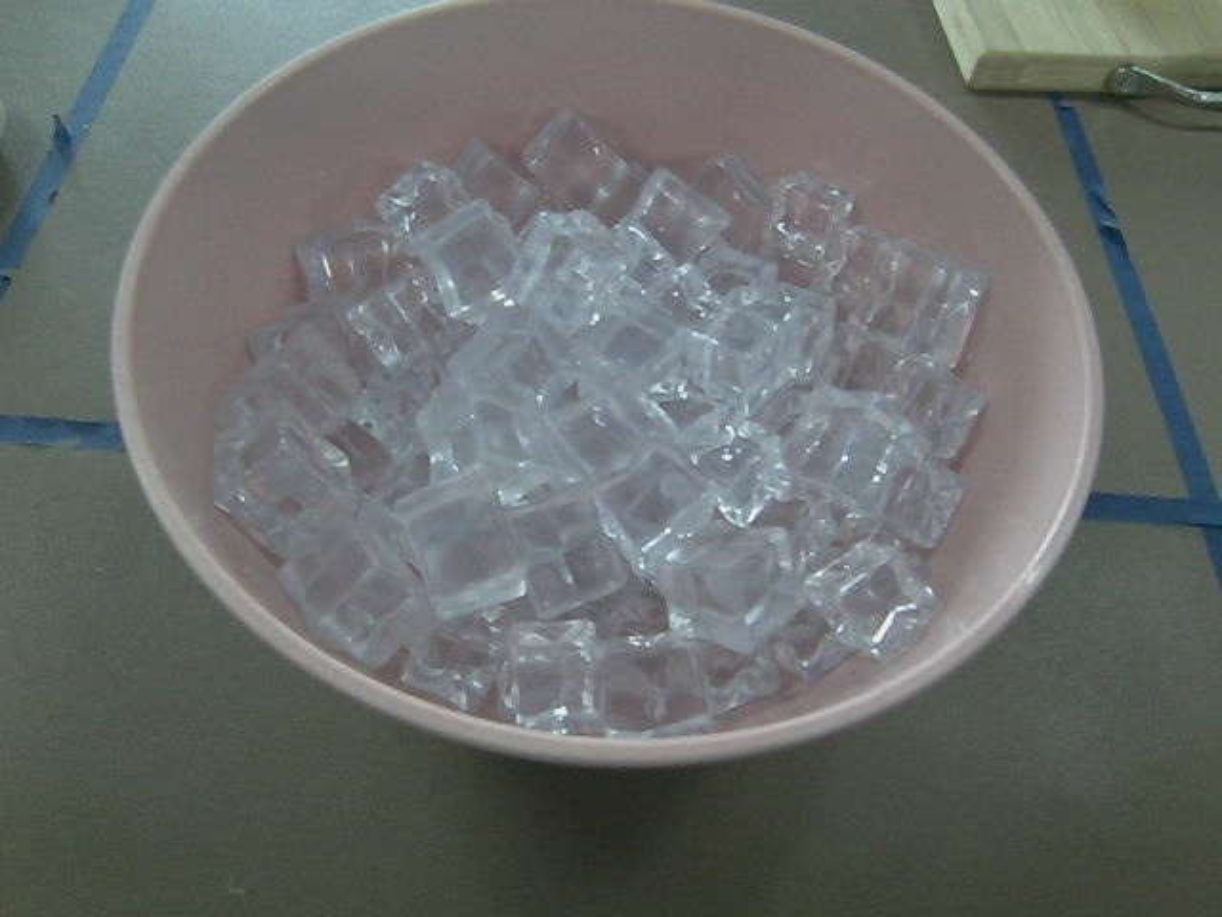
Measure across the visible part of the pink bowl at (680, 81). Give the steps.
Real size ≈ 20.0 cm
Opposite edges: (115, 383), (1100, 383)
Apparent size = 1100 − 115 = 985 px
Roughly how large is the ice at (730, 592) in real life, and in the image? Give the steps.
Real size ≈ 3.0 cm
Opposite edges: (716, 527), (744, 651)
Apparent size = √((744 − 716)² + (651 − 527)²) = 127 px
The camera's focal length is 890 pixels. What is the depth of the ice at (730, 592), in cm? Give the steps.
Distance from the camera = focal length × real size ÷ apparent size = 890 × 3.0 ÷ 127 = 21.0 cm
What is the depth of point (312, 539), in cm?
19.0
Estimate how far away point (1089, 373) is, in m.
0.189
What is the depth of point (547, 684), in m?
0.184
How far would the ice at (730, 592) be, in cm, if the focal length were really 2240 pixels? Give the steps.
Distance from the camera = focal length × real size ÷ apparent size = 2240 × 3.0 ÷ 127 = 52.9 cm
